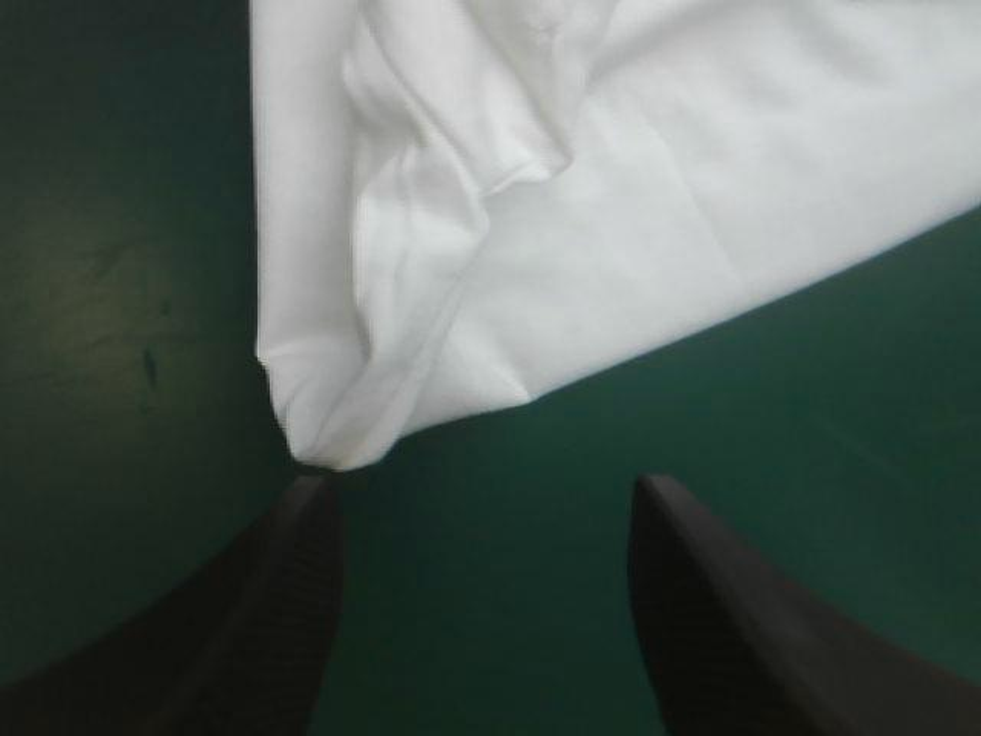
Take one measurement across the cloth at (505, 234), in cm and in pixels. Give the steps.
Actual size ≈ 17.1 cm
Endpoints: (259, 234), (917, 234)
Size in the image = 917 - 259 = 658 px
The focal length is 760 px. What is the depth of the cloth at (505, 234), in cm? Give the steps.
Distance = focal length * actual size / size in the image = 760 * 17.1 / 658 = 19.8 cm
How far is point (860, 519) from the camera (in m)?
0.218
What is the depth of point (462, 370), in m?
0.195
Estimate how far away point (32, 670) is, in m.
0.211
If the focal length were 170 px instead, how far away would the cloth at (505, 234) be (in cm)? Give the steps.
Distance = focal length * actual size / size in the image = 170 * 17.1 / 658 = 4.4 cm
